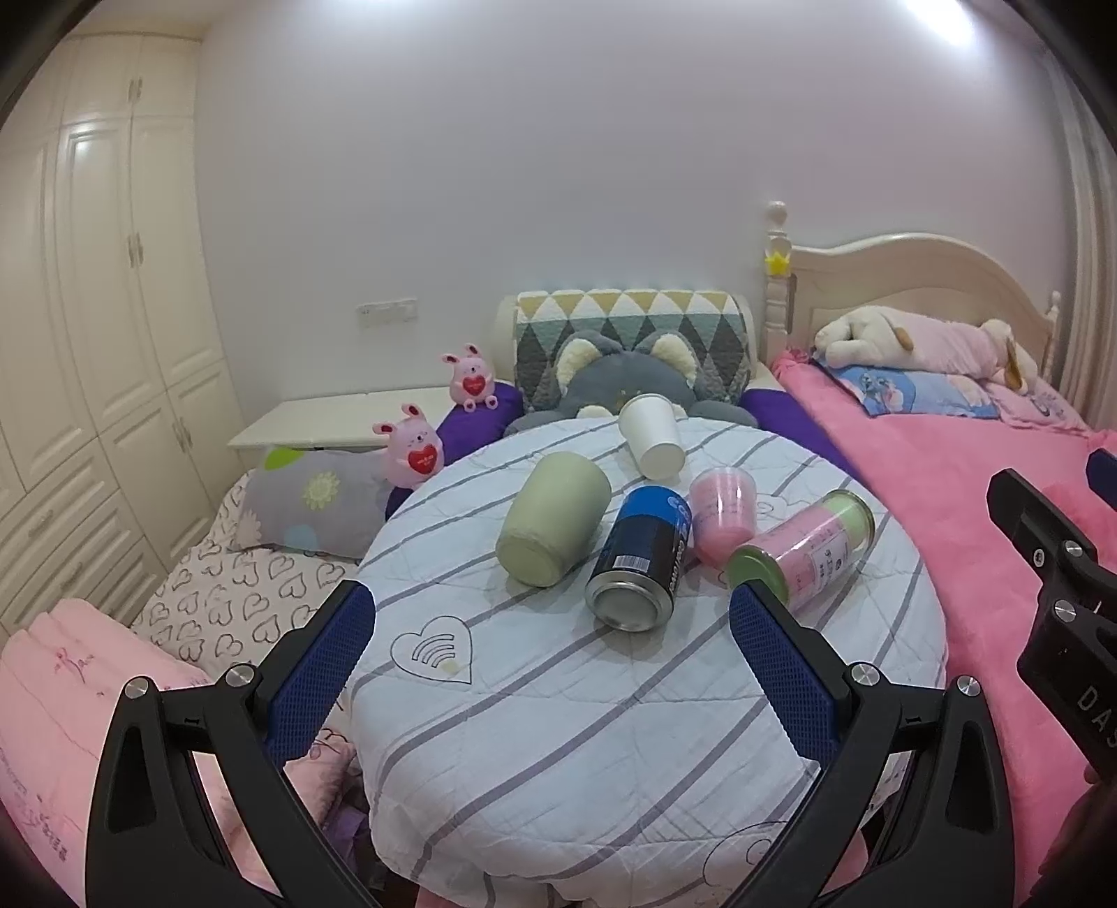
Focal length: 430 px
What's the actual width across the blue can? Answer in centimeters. Approximately 5.8 centimetres.
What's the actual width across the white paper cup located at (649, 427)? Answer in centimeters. Approximately 5.7 centimetres.
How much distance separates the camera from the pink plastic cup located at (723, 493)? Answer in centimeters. It's about 33.9 centimetres away.
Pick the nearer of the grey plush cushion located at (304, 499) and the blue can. The blue can.
